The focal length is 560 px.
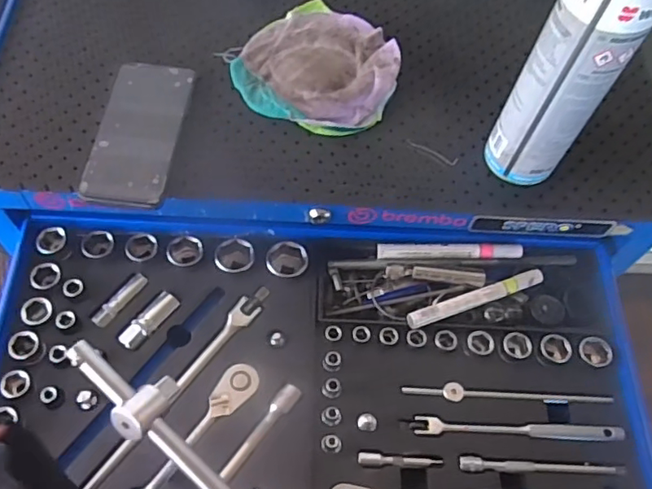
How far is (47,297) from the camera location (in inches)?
19.82

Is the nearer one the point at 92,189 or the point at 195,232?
the point at 92,189

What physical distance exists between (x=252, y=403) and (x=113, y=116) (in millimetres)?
297

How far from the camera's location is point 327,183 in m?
0.52

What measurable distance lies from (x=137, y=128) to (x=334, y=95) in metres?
0.18

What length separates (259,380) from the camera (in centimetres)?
49.6

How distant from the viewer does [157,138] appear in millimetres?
513

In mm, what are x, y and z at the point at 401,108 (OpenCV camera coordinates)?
(73, -131, 574)

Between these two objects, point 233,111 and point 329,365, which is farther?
point 233,111

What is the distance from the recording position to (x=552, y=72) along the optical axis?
442mm

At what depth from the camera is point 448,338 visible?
52.7 centimetres

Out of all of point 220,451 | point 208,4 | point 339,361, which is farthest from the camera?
point 208,4

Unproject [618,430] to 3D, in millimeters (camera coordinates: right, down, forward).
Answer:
(257, 166, 494)

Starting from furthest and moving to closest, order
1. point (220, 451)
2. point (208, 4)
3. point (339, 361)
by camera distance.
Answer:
point (208, 4) → point (339, 361) → point (220, 451)

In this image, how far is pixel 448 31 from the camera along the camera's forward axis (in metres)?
0.64

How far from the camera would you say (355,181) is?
0.52m

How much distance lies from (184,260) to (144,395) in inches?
10.55

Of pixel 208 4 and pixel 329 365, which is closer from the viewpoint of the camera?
pixel 329 365

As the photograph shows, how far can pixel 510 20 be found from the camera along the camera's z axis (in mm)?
650

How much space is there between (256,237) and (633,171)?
0.36m

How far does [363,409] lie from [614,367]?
241 mm

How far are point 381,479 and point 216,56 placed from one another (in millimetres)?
439

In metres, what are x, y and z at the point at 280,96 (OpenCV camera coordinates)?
(-0.045, -0.138, 0.546)
